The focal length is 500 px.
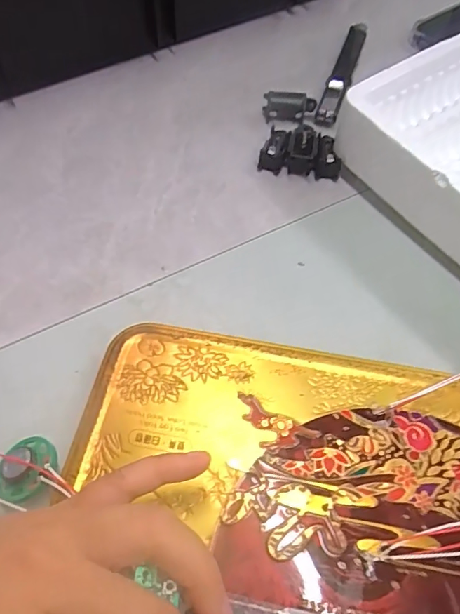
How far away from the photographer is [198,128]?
1.140ft

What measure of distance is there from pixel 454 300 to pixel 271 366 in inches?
4.72

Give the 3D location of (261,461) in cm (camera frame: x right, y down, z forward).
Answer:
(1.3, 6.5, 21.0)

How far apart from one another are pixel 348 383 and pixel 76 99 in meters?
0.285

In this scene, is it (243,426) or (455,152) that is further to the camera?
(455,152)

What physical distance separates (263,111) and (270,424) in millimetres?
229

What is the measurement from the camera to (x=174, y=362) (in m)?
0.238

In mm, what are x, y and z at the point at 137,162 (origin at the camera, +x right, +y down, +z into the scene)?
(-59, -93, 326)

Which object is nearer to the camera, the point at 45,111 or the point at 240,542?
the point at 240,542

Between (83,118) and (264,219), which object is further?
(83,118)

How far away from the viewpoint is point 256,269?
0.938ft

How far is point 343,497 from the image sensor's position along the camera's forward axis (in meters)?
0.203

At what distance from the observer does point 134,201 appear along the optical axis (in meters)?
0.310

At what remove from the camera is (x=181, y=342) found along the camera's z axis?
24.2 cm

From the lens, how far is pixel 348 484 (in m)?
0.205

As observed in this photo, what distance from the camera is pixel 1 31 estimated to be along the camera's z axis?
31.5cm

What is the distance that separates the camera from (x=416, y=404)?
0.746 feet

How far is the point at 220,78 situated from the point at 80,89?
103mm

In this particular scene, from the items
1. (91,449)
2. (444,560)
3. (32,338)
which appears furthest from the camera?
(32,338)

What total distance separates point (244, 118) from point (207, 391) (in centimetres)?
21.3

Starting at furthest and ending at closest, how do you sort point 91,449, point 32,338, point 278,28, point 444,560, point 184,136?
point 278,28 > point 184,136 > point 32,338 > point 91,449 > point 444,560

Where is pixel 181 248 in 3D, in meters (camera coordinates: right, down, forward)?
(-0.028, -0.034, 0.290)

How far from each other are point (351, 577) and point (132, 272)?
0.597ft
